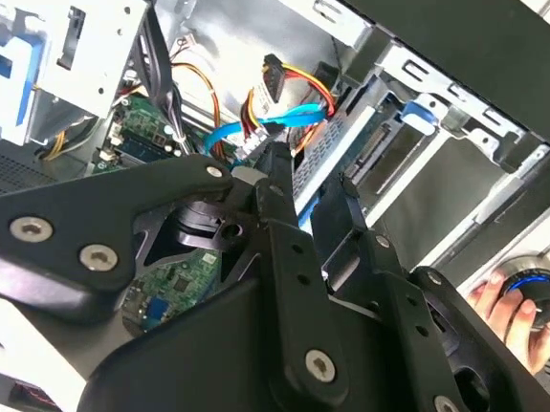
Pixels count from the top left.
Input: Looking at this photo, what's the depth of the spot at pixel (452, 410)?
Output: 6.7 cm.
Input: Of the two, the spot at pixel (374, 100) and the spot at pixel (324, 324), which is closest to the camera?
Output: The spot at pixel (324, 324) is closer to the camera.
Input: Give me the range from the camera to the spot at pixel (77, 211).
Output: Looks like 7.3 cm.
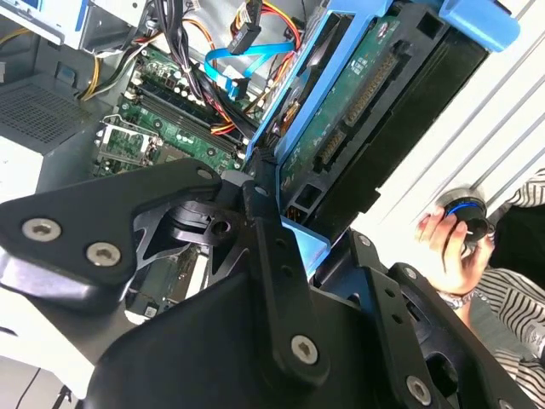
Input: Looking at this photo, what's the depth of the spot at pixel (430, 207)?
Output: 50.1 cm.
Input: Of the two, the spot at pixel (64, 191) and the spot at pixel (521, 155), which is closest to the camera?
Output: The spot at pixel (64, 191) is closer to the camera.
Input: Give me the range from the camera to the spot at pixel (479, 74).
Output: Looks like 40.4 cm.
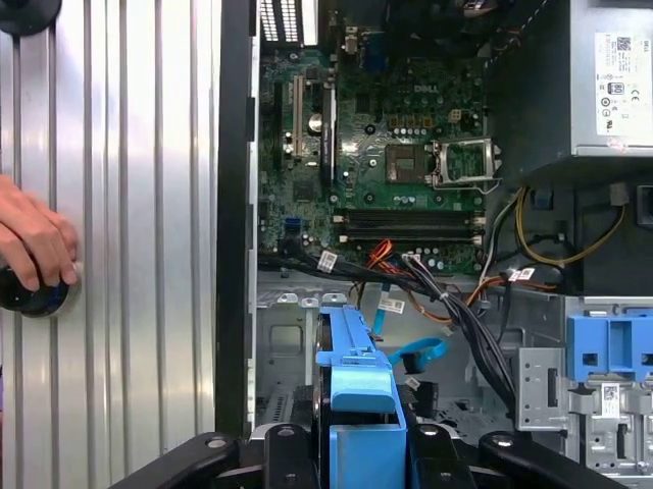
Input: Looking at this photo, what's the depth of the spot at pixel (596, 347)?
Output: 28.3 cm.
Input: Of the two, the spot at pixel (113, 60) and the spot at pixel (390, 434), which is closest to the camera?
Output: The spot at pixel (390, 434) is closer to the camera.
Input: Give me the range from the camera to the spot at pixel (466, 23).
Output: Looks like 34.8 cm.
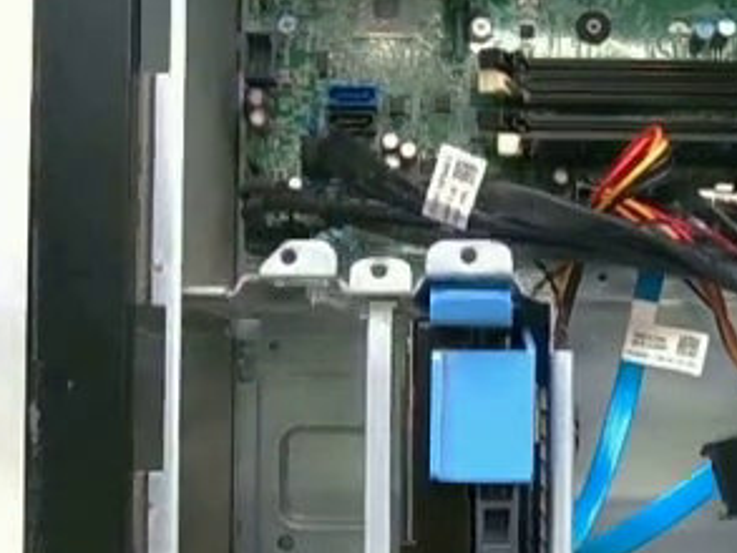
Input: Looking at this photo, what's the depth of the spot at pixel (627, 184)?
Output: 27.3 cm.
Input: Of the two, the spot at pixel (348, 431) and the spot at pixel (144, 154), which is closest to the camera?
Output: The spot at pixel (144, 154) is closer to the camera.
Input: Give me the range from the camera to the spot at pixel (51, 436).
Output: Looks like 18.8 cm.
